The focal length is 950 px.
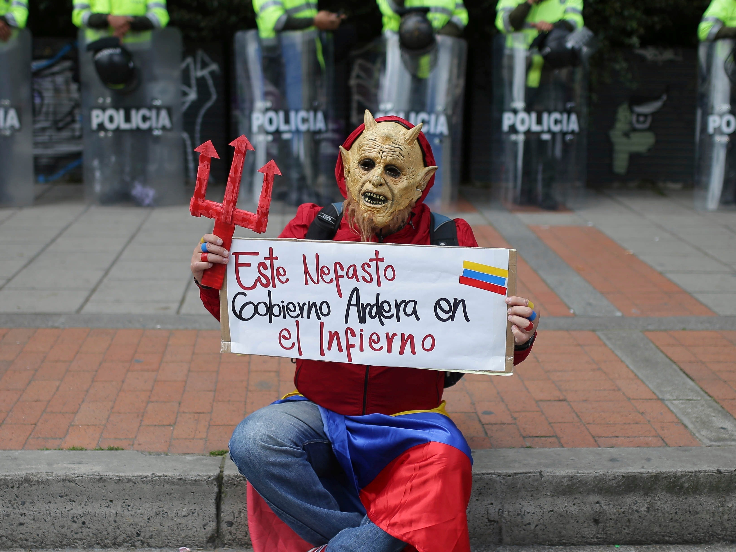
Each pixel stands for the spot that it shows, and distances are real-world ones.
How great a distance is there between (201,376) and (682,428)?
2.29m

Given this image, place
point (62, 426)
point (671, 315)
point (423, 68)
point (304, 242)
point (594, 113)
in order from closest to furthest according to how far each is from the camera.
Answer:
point (304, 242) < point (62, 426) < point (671, 315) < point (423, 68) < point (594, 113)

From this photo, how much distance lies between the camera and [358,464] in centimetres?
333

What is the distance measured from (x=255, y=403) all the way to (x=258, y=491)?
1.15 metres

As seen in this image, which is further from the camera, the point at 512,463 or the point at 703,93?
the point at 703,93

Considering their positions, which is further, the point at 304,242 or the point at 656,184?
the point at 656,184

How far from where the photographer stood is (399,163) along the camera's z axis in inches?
131

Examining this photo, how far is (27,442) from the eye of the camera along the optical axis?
3888 millimetres

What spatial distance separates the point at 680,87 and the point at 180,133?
19.0 ft

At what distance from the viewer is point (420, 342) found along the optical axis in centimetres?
336

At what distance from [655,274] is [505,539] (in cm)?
383

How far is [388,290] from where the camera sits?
3366 millimetres

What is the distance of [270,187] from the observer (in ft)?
9.92

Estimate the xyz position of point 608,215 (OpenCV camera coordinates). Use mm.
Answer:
(2362, -591, 9350)

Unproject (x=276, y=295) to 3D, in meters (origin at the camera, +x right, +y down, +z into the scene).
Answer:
(-0.33, 0.07, 3.40)

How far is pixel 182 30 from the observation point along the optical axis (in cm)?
1057

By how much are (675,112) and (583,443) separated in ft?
26.3

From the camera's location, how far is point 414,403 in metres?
3.44

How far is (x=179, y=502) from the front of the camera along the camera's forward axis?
360 centimetres

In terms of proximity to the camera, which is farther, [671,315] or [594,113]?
[594,113]

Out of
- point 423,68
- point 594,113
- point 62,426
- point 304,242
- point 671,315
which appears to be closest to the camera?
point 304,242

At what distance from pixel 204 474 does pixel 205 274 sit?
794 mm

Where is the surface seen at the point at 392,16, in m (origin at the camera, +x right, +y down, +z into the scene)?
(0.23, -2.37, 8.68)
